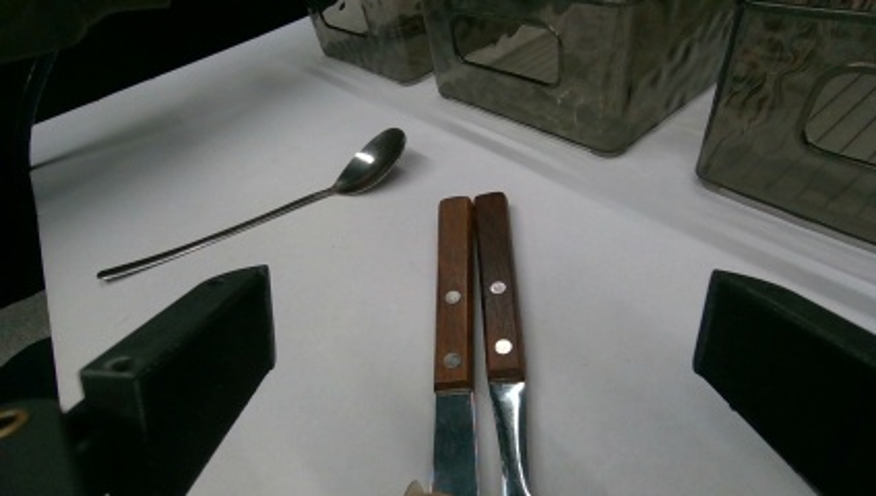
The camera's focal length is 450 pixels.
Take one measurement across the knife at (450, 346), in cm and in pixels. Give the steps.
True span: about 1.2 cm
Edges: (436, 346), (472, 346)
Span in the image = 472 - 436 = 36 px
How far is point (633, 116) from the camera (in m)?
0.221
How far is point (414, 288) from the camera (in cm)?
19.5
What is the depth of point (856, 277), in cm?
15.5
